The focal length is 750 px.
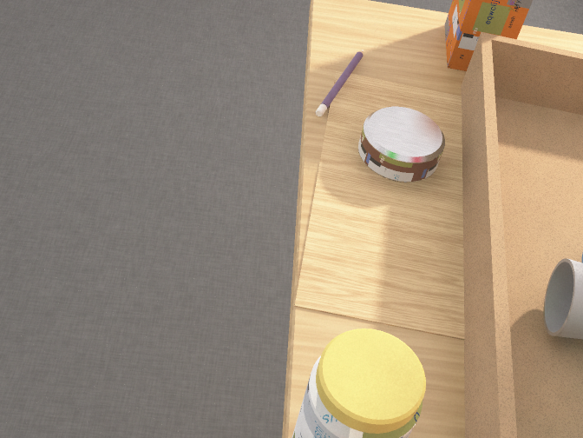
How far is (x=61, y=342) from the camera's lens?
1.447 metres

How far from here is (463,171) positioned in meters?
0.774

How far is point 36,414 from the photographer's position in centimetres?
134.3

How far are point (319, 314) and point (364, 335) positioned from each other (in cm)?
16.0

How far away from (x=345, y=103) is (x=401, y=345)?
0.414 meters

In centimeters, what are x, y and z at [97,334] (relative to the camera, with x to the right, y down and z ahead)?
(-37.7, 22.4, 147.1)

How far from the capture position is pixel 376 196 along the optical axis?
73.6cm

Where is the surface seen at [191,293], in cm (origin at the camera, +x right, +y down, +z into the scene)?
(-20.8, 15.4, 156.8)

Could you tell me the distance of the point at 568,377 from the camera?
0.618 metres

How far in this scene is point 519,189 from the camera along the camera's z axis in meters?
0.771

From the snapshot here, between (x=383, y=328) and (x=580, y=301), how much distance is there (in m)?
0.162

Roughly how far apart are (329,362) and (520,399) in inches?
8.74

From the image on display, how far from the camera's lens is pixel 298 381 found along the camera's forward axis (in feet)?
1.921

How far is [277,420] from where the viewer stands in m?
1.397
